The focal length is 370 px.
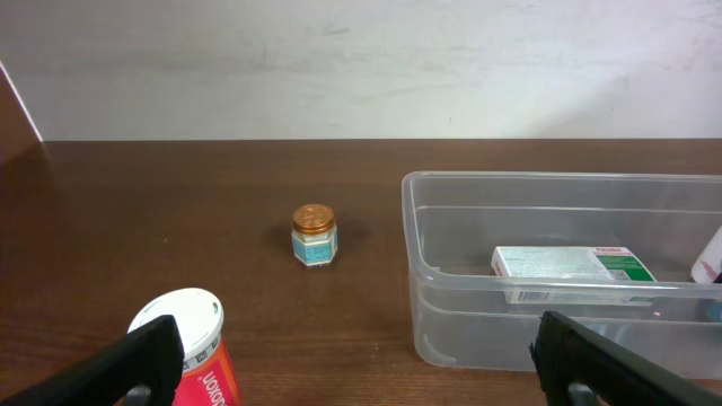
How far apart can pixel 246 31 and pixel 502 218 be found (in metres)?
0.445

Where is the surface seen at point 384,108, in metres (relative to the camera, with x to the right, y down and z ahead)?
(0.037, -0.153, 0.592)

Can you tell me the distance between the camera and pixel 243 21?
0.525 meters

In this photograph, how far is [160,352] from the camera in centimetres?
8.6

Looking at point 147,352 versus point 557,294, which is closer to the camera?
point 147,352

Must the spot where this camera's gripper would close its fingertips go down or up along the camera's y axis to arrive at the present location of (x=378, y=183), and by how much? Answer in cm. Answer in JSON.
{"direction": "up", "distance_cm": 6.1}

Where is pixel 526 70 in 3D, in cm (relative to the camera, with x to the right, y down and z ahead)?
(25.3, -20.4, 55.8)

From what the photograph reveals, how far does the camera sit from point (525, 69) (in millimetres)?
557

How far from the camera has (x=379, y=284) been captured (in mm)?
340

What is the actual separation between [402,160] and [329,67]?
18.0 centimetres

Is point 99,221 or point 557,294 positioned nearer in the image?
point 557,294

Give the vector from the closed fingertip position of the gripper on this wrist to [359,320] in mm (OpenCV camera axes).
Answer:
(-1, 65, 211)

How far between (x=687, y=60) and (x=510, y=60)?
10.56 inches

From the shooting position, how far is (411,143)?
604 millimetres

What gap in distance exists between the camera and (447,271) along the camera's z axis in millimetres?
353

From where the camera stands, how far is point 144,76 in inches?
22.25

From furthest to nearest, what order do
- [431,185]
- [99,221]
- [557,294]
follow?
[99,221] → [431,185] → [557,294]

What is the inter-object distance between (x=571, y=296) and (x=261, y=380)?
21.3cm

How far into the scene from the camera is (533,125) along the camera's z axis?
60.6 centimetres

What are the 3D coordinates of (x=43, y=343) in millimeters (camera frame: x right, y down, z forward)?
(-252, 111, 288)

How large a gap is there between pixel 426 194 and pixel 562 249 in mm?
136

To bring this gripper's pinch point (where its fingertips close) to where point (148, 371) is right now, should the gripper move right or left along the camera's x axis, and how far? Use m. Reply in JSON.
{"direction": "left", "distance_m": 0.046}

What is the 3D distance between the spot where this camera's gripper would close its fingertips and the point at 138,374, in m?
0.050

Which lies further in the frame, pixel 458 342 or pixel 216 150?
pixel 216 150

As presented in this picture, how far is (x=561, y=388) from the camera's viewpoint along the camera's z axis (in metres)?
0.084

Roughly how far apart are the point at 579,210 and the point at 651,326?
4.83 inches

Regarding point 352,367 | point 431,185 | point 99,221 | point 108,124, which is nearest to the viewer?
point 352,367
